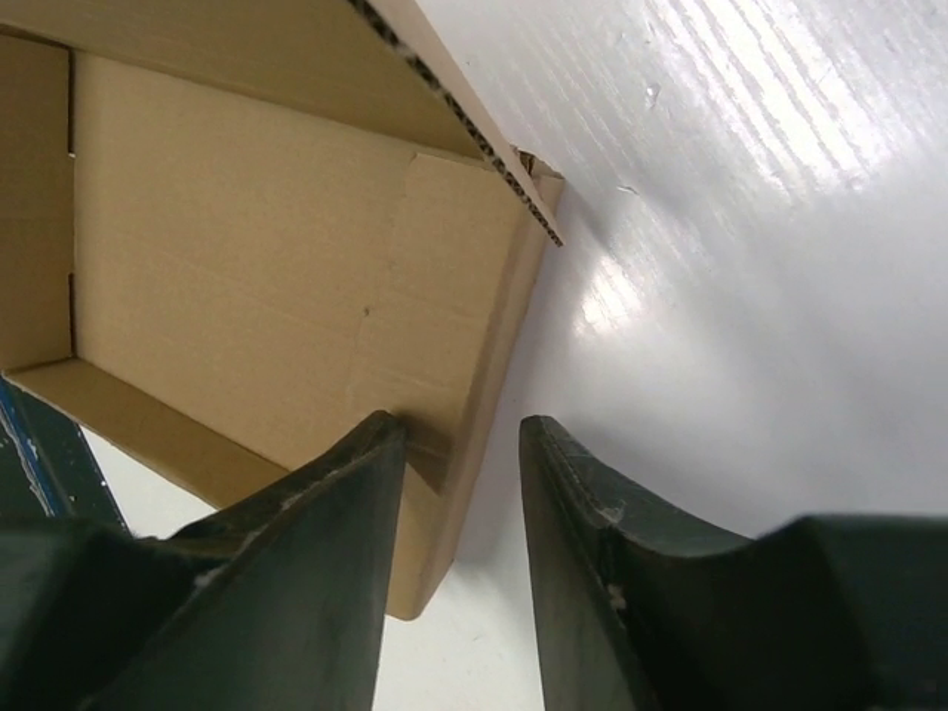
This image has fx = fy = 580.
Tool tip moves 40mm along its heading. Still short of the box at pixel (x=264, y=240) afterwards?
Yes
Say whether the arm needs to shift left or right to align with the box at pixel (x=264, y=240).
I'm going with left.
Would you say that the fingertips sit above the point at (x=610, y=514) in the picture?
Yes.
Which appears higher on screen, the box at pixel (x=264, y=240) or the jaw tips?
The box at pixel (x=264, y=240) is higher in the 2D image.
